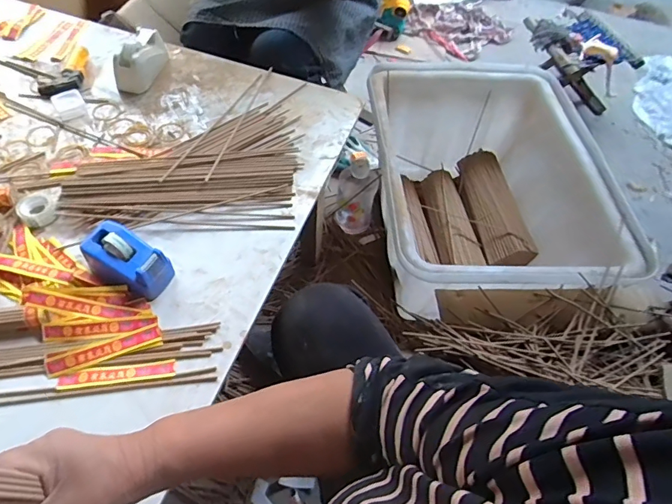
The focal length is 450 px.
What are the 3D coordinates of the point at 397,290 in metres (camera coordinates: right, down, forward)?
(0.135, 0.087, 1.025)

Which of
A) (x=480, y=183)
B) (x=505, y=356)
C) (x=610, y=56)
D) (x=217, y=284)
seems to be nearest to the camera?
(x=217, y=284)

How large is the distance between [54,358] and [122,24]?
728mm

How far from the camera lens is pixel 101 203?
0.578 metres

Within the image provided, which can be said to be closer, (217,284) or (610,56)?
(217,284)

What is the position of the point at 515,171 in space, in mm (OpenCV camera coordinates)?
(422, -192, 1111)

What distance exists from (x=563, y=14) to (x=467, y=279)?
1625 millimetres

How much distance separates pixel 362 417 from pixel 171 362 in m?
0.248

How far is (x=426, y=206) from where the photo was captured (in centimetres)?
113.5

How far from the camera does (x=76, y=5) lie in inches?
45.13

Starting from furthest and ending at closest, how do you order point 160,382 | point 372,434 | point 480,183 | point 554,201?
point 480,183 → point 554,201 → point 160,382 → point 372,434

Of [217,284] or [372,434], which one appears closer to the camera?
[372,434]

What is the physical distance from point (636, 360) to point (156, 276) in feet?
2.445

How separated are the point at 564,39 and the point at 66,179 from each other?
1380 mm

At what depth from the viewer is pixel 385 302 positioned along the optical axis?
102.8cm

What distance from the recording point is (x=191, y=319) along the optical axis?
0.517m

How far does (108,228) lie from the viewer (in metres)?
0.517

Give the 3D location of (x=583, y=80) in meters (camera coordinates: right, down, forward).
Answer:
(0.741, -0.517, 1.430)

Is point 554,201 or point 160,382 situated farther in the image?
point 554,201

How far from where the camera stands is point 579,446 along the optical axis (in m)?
0.210

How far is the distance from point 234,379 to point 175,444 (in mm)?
599

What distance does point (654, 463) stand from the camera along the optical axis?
0.194 metres

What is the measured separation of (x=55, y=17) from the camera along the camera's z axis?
2.672 ft
